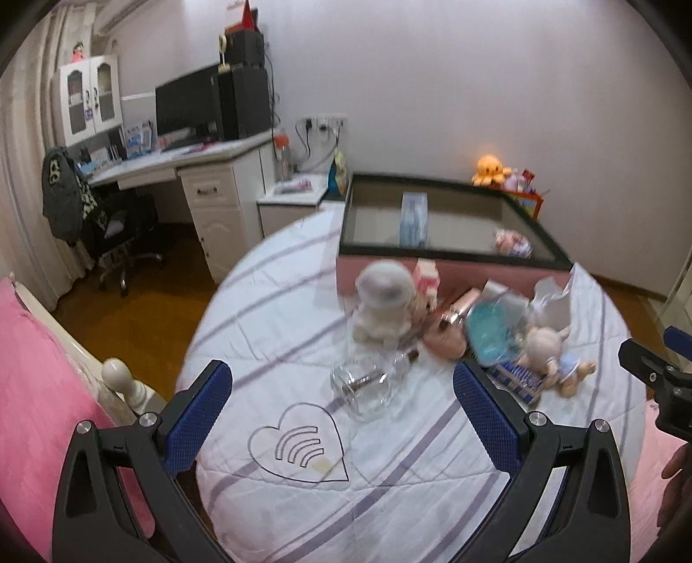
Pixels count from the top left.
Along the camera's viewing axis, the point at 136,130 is 133.0cm out.
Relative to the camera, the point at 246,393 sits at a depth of 18.5cm.
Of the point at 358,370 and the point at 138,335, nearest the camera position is the point at 358,370.
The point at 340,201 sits 124.7cm from the camera.
